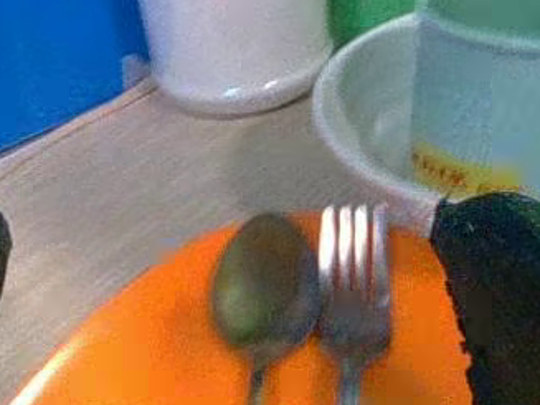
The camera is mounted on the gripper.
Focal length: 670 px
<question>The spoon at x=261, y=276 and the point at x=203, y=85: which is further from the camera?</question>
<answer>the point at x=203, y=85</answer>
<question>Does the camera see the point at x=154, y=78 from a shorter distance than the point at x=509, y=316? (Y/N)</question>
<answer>N</answer>
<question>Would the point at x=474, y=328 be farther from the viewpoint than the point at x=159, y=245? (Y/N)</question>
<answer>N</answer>
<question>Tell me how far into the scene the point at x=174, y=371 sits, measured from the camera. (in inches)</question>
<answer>9.1 inches</answer>
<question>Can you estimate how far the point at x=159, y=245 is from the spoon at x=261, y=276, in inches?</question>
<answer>3.0 inches</answer>
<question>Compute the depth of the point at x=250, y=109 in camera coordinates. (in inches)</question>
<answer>14.8 inches</answer>
